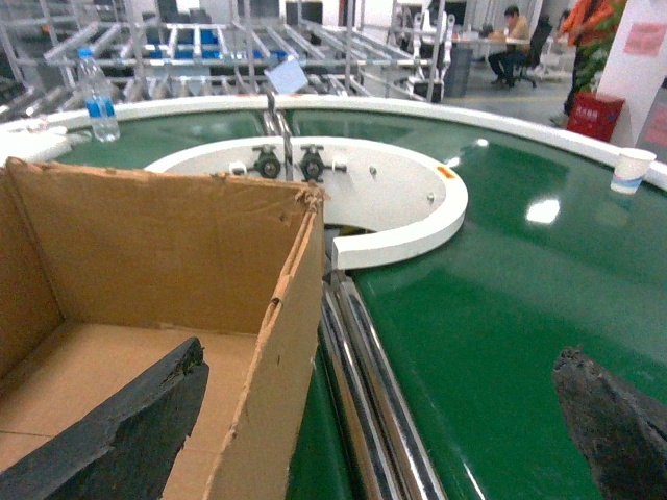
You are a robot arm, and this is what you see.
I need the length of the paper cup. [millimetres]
106
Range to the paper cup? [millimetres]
916
